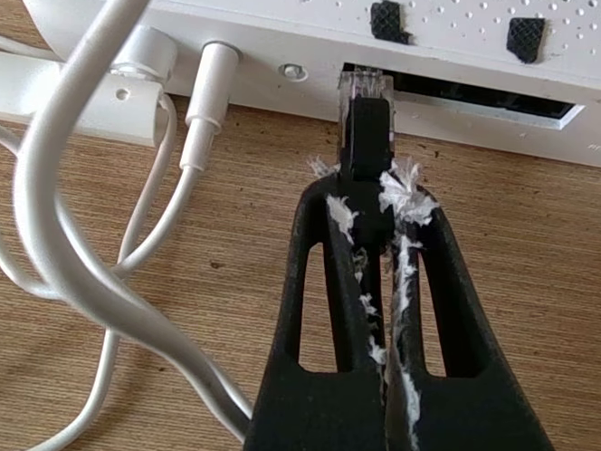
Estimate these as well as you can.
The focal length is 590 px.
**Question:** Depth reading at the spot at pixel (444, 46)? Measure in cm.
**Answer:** approximately 12.8 cm

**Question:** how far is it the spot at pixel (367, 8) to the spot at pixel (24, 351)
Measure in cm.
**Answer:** approximately 10.9 cm

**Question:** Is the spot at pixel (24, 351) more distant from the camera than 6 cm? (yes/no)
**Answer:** yes

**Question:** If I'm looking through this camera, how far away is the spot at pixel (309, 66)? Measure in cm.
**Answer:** approximately 13.8 cm

